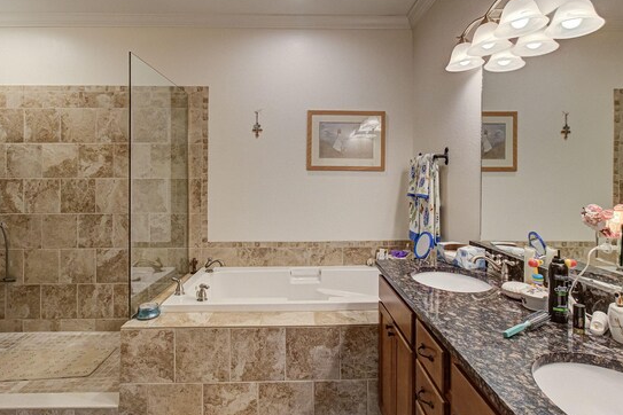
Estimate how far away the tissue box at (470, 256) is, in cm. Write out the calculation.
Edges: (454, 260), (486, 260)
Actual size ≈ 15.7 cm
Size in the image = 486 - 454 = 32 px
Focal length ≈ 360 px
Depth = focal length × actual size / size in the image = 360 × 15.7 / 32 = 176.6 cm
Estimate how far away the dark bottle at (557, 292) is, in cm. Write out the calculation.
Edges: (559, 252), (558, 323)
Actual size ≈ 21.6 cm
Size in the image = √((559 - 558)² + (323 - 252)²) = 71 px
Depth = focal length × actual size / size in the image = 360 × 21.6 / 71 = 109.5 cm
